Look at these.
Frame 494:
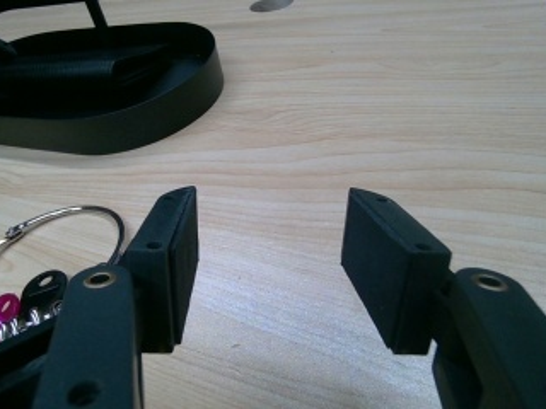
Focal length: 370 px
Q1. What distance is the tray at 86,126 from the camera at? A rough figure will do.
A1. about 233 mm

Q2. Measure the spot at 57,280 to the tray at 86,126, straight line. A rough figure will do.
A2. about 111 mm

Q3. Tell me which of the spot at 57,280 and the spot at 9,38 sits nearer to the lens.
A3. the spot at 57,280

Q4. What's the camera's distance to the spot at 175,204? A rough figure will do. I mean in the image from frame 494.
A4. about 94 mm

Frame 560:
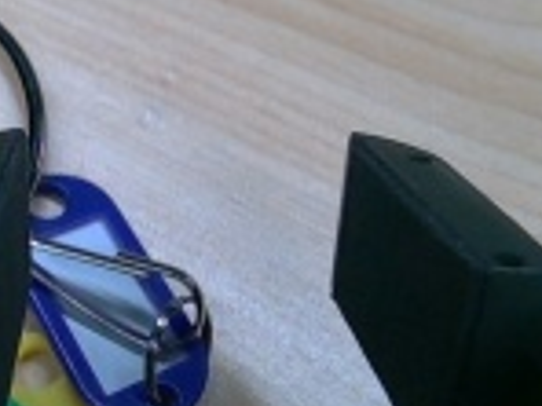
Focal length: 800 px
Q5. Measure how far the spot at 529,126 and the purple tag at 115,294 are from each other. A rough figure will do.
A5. about 92 mm

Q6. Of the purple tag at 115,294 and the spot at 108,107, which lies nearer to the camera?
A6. the purple tag at 115,294

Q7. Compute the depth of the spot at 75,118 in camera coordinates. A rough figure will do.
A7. about 143 mm

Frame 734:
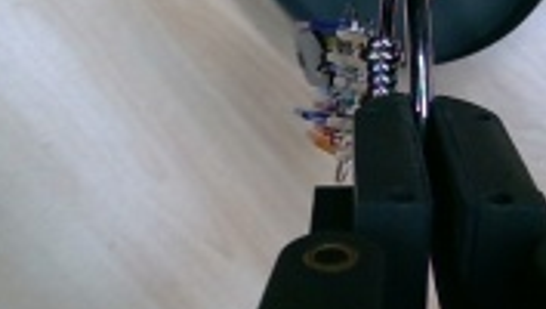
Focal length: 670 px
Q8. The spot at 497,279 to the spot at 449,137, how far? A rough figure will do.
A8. about 25 mm

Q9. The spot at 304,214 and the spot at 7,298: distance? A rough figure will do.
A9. about 145 mm

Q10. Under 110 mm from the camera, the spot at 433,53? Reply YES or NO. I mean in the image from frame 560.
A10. NO

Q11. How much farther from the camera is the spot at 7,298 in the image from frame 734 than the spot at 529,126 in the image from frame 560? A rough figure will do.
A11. 172 mm

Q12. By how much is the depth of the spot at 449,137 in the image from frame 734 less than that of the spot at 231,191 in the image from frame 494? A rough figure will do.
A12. 111 mm

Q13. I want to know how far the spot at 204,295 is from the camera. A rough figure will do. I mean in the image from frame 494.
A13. about 161 mm

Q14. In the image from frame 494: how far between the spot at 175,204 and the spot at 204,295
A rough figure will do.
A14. about 79 mm

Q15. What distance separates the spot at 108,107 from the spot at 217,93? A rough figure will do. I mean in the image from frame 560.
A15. about 22 mm

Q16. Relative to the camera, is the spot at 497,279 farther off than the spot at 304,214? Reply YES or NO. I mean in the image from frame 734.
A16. NO

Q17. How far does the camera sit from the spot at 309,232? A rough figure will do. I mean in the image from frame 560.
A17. about 145 mm

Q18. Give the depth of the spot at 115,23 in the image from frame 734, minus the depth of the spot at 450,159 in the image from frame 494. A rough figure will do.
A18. 119 mm

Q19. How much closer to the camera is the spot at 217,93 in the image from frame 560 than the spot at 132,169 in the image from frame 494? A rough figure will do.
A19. 79 mm

